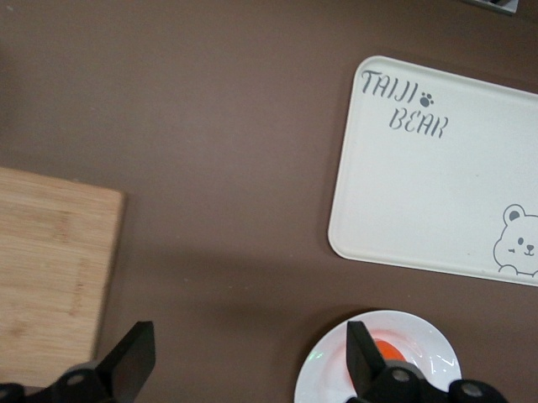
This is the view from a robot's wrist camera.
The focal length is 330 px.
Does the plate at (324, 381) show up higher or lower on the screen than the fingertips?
In the picture, the plate at (324, 381) appears lower than the fingertips.
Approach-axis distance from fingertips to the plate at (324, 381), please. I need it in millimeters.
Close to 241 millimetres.
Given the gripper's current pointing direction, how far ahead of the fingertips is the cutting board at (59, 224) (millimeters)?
About 206 millimetres along the axis.
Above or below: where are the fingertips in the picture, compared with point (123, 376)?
In the picture, the fingertips are above point (123, 376).
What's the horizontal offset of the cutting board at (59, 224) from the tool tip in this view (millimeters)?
Something like 232 millimetres to the left.
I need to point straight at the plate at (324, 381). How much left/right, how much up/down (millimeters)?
Adjust 78 millimetres to the right and 189 millimetres down.
